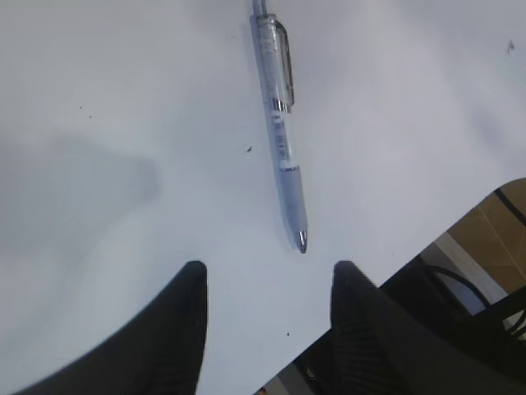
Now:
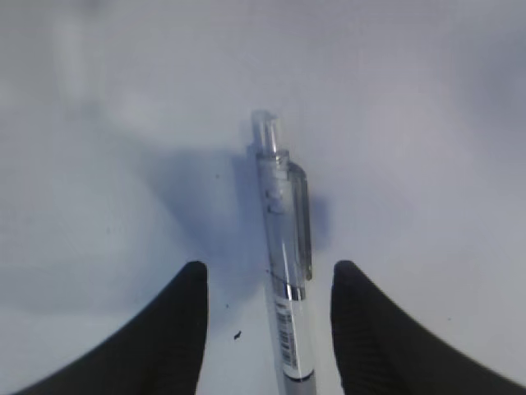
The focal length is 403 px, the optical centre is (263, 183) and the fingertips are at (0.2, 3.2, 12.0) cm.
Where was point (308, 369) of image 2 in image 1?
[296, 162]
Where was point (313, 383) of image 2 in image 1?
[300, 173]
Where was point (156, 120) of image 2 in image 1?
out of view
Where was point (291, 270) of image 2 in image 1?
[280, 90]
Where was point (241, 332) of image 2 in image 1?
[251, 147]
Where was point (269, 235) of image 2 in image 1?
[266, 71]
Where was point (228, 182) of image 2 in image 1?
[239, 40]
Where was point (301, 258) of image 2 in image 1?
[286, 87]
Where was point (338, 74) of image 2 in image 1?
out of view
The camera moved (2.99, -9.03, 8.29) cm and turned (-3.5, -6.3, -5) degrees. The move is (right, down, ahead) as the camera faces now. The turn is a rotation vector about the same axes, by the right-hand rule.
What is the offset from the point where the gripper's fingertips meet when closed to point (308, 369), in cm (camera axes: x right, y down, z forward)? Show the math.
In image 1: (296, 162)
Lens distortion: small
Without the rotation = (296, 162) rotated by (3.5, 6.3, 5) degrees = (344, 142)
Disparity in y = 142 - 369 = -227 px
Pixels from centre = 142 - 183 = -41 px
Depth = (focal length * move down - pixels from centre * move ahead) / disparity = (403 * (-9.03) - (-41) * 8.29) / (-227) = (-3639.09 - (-339.89)) / (-227) = -3299.2 / (-227) = 14.5 cm
Right of the camera = (x - centre x) * depth / focal length = (308 - 263) * 14.5 / 403 = 1.6 cm
Down from the camera = (y - centre y) * depth / focal length = (369 - 183) * 14.5 / 403 = 6.7 cm
From the fingertips = (right, down, depth) - fingertips = (1.6, 6.7, 14.5) - (0.2, 3.2, 12.0) = (1.4, 3.5, 2.5) cm
Would the fingertips close on that exact spot? no
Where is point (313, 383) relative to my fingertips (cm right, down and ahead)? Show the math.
In image 1: (300, 173)
Lens distortion: small
Without the rotation = (300, 173) rotated by (3.5, 6.3, 5) degrees = (347, 153)
Disparity in y = 153 - 383 = -230 px
Pixels from centre = 153 - 183 = -30 px
Depth = (focal length * move down - pixels from centre * move ahead) / disparity = (403 * (-9.03) - (-30) * 8.29) / (-230) = (-3639.09 - (-248.7)) / (-230) = -3390.39 / (-230) = 14.7 cm
Right of the camera = (x - centre x) * depth / focal length = (313 - 263) * 14.7 / 403 = 1.8 cm
Down from the camera = (y - centre y) * depth / focal length = (383 - 183) * 14.7 / 403 = 7.3 cm
From the fingertips = (right, down, depth) - fingertips = (1.8, 7.3, 14.7) - (0.2, 3.2, 12.0) = (1.6, 4.1, 2.7) cm
Would the fingertips close on that exact spot? no
